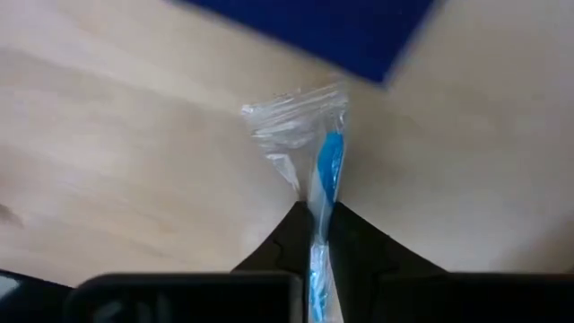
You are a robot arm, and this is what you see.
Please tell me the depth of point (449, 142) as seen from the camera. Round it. 0.09 meters
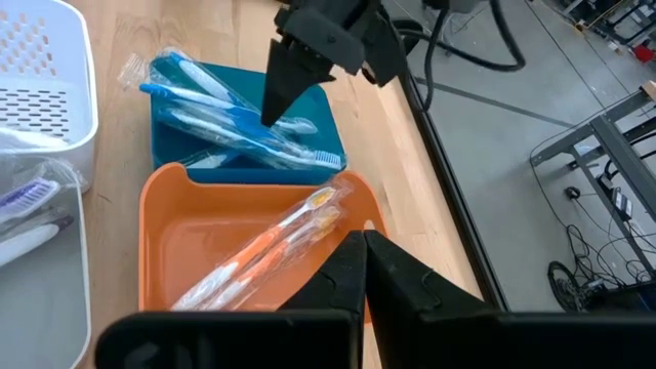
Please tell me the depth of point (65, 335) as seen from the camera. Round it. 0.24 meters
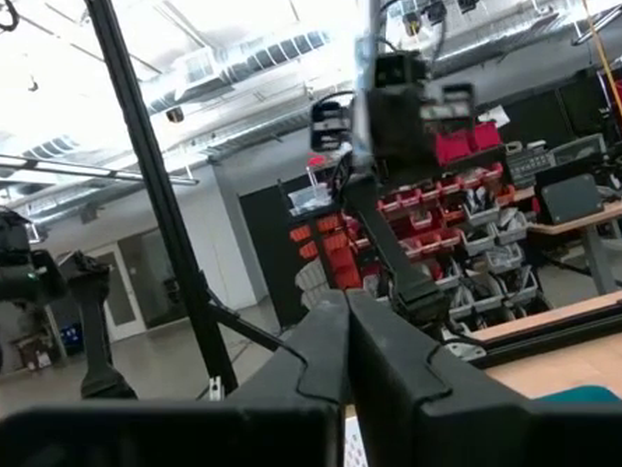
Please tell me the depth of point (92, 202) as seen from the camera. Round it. 5.06 meters
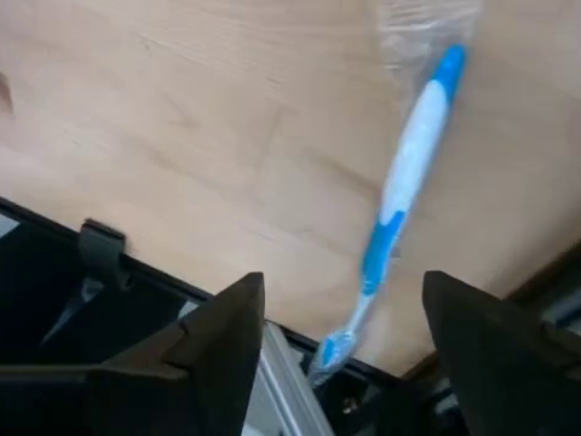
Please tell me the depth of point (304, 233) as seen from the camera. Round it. 0.21 meters
